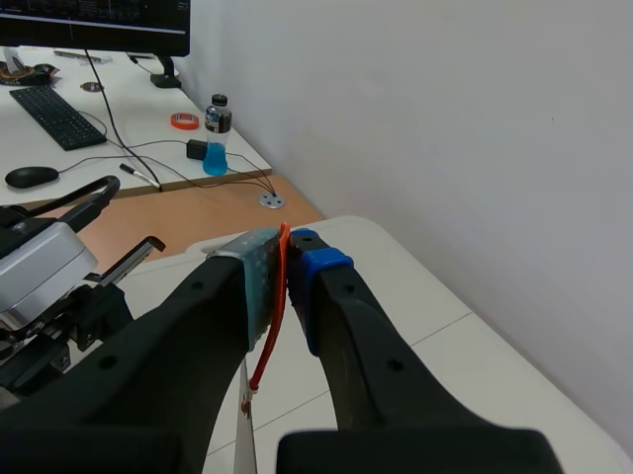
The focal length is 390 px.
Q1. Give me the range from the camera to the point at column 19, row 39. Measure in cm.
A1. 107.7

Q2. Could you figure out which of the background tabletop near column 117, row 156 and the point at column 462, row 183 is farther away?
A2. background tabletop near column 117, row 156

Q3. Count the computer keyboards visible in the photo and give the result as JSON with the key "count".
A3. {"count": 1}

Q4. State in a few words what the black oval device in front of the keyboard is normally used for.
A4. Moving a computer's pointer

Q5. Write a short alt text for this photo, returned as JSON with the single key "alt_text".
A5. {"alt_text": "A black robot gripper holds a thin red object above a white surface, with a desk in the background."}

